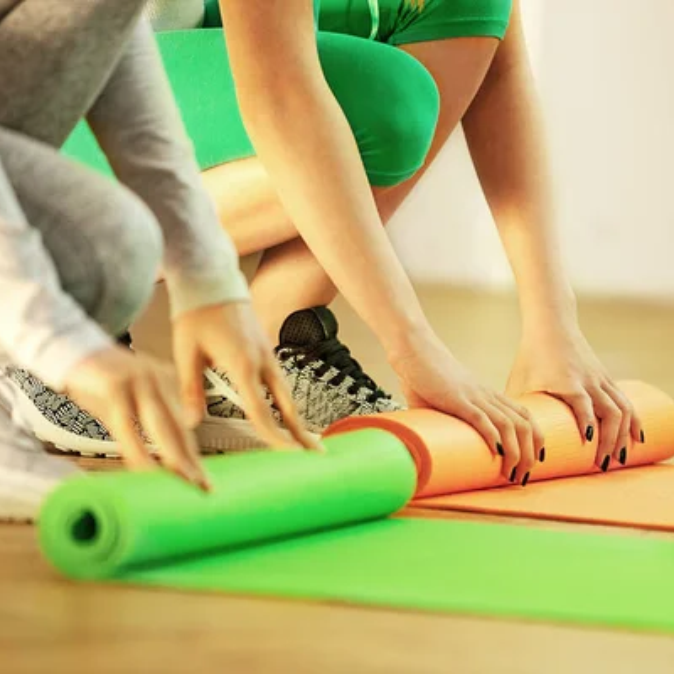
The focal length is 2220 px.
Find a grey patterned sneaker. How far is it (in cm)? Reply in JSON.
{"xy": [307, 385], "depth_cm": 300.7}
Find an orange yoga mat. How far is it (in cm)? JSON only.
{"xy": [561, 442], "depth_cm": 277.9}
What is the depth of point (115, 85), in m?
2.445
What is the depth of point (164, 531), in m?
2.211
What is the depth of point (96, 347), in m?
2.122
